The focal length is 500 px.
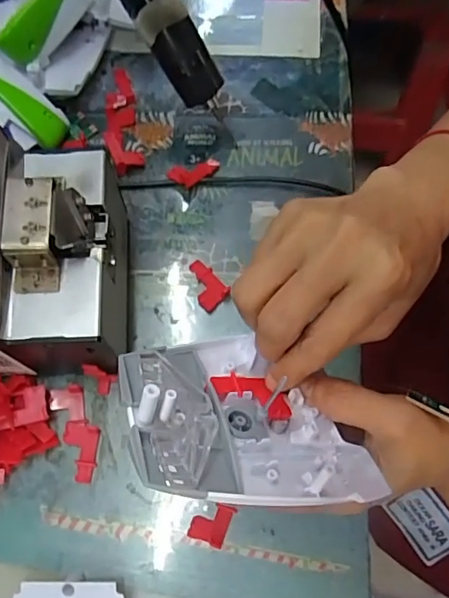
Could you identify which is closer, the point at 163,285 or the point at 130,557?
the point at 130,557

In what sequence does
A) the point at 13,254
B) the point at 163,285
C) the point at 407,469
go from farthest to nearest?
the point at 163,285 > the point at 13,254 > the point at 407,469

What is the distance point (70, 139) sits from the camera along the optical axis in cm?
41.0

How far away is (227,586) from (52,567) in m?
0.110

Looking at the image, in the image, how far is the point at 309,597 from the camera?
290 mm

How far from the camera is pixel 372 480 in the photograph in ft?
0.688

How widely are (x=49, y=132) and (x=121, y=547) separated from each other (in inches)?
12.28

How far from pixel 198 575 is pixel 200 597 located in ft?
0.041

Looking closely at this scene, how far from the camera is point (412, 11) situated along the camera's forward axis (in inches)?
35.48

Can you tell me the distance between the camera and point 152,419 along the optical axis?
0.201 m

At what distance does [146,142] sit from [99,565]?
31.4cm

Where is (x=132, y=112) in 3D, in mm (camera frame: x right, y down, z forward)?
(-76, -151, 423)

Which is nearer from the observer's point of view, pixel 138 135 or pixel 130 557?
pixel 130 557

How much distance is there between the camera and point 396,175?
0.849 ft

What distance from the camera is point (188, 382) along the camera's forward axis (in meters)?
0.222

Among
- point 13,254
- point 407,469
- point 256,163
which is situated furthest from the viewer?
point 256,163

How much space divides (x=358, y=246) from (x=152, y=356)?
0.327 feet

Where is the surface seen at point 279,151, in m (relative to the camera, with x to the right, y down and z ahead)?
(0.044, -0.116, 0.412)

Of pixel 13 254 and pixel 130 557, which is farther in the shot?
pixel 130 557

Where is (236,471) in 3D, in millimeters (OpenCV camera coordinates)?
(5, 70, 198)

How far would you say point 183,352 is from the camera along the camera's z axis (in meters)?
0.237

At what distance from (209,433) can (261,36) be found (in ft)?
1.215

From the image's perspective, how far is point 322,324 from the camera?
205 millimetres
